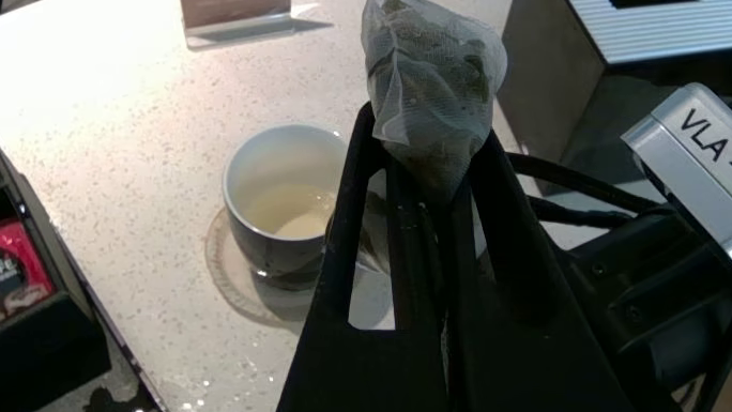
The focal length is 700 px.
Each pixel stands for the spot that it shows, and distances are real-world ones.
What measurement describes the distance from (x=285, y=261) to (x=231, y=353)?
0.269 feet

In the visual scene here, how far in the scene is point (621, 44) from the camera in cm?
44.3

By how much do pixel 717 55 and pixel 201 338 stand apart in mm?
392

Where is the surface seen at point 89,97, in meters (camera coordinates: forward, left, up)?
(0.588, 0.235, 0.093)

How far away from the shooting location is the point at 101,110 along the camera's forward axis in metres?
0.581

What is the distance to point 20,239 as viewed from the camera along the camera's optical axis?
439 millimetres

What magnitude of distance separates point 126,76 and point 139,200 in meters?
0.132

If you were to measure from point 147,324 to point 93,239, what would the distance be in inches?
3.23

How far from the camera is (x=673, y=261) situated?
0.702 ft

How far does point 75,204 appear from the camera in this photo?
0.532m

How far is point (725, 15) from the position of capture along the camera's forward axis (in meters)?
0.467

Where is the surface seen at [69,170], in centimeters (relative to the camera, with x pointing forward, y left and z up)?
(54.7, 23.3, 2.9)

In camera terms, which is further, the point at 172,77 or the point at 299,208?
the point at 172,77

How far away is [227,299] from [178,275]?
4.2 cm

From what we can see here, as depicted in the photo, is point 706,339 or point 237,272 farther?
point 237,272

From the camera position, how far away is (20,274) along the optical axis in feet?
1.434

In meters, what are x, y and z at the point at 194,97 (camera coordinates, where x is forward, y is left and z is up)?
(0.596, 0.147, 0.095)

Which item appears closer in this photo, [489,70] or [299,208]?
[489,70]

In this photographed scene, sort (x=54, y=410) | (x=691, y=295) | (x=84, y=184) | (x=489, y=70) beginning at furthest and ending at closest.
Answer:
(x=84, y=184)
(x=54, y=410)
(x=691, y=295)
(x=489, y=70)

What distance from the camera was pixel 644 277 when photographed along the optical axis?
21.6 centimetres

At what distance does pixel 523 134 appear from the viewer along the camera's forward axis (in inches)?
22.45

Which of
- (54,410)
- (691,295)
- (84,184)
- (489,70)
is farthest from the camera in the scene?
(84,184)

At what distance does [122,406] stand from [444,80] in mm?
406
